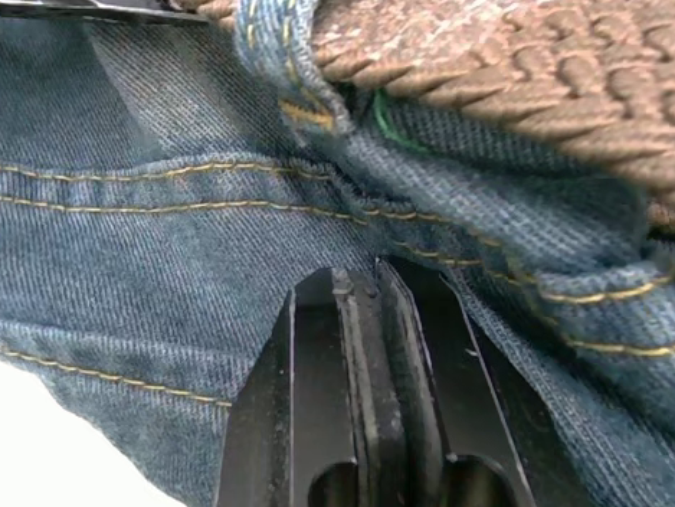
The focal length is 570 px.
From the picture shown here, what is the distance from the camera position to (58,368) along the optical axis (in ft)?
0.35

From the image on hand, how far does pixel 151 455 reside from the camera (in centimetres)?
10.2

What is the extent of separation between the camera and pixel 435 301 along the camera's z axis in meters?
0.07

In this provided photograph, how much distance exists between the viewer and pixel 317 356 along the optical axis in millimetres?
68

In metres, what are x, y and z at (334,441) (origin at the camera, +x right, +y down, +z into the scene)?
(0.000, 0.019, 0.057)

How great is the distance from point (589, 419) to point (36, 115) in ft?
0.38

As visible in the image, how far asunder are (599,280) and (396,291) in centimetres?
2.5

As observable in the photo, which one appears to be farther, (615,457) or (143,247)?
(143,247)

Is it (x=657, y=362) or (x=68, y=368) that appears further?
(x=68, y=368)

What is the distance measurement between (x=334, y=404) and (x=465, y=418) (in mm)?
14

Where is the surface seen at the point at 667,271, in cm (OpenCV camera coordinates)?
(3.8, 0.2, 6.5)

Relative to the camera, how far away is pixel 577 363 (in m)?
0.08

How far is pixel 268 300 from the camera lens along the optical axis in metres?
0.10

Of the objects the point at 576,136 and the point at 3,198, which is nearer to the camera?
the point at 576,136

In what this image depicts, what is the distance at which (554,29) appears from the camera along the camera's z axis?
0.06 metres

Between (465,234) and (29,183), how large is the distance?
86 mm

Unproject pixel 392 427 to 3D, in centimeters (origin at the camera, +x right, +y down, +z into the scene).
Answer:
(0.6, 1.9, 6.2)

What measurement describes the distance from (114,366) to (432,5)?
8.1cm

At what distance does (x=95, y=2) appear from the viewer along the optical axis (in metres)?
0.08

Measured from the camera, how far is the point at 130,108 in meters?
0.11
